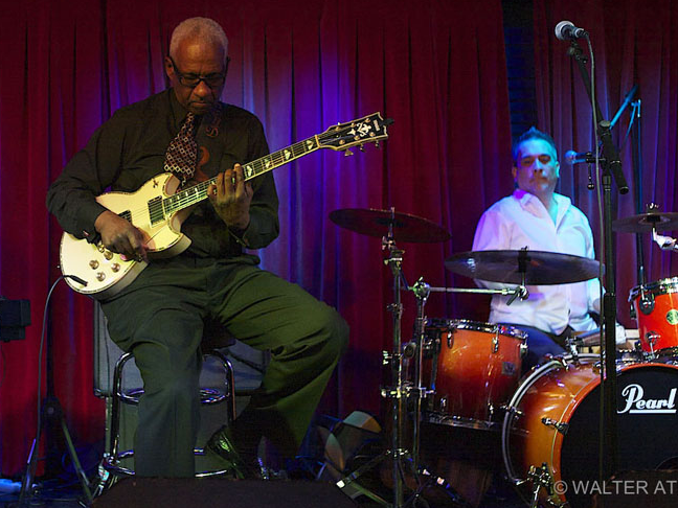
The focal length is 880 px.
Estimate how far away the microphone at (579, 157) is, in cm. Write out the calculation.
Opposite edges: (563, 157), (595, 157)
Actual size across the line of sight: about 12.2 cm
Size in the image = 595 - 563 = 32 px
Depth = focal length * actual size / size in the image = 880 * 12.2 / 32 = 335.5 cm
